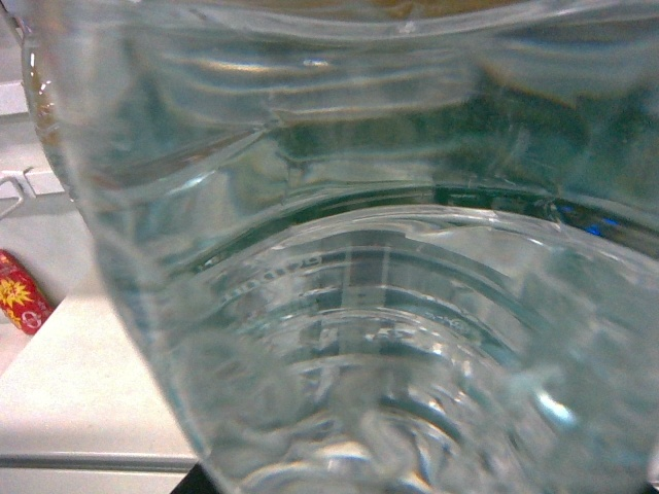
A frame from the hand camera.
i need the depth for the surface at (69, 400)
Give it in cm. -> 27.0 centimeters
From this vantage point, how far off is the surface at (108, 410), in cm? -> 26.1 centimeters
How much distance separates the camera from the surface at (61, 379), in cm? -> 28.6 centimeters
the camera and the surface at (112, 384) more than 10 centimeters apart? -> yes
